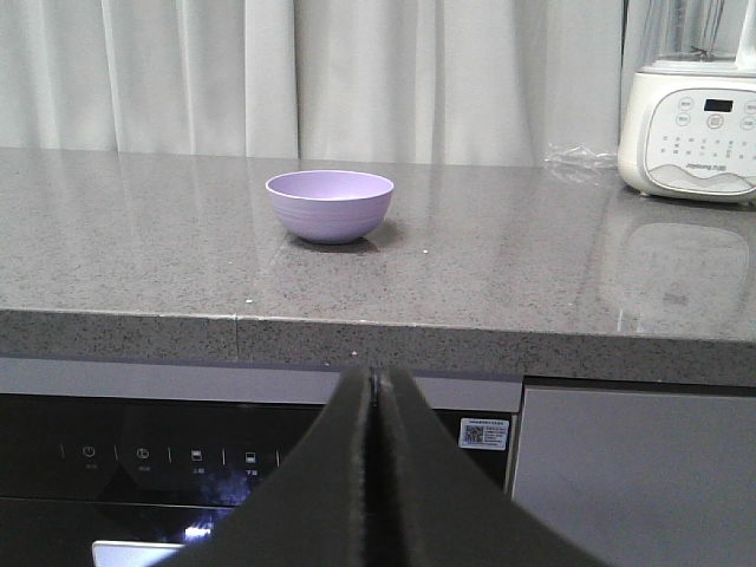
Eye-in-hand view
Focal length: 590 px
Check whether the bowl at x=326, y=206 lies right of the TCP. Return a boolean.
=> False
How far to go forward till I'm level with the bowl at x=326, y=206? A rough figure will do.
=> About 43cm.
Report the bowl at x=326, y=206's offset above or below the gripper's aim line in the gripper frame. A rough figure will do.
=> 7cm down.
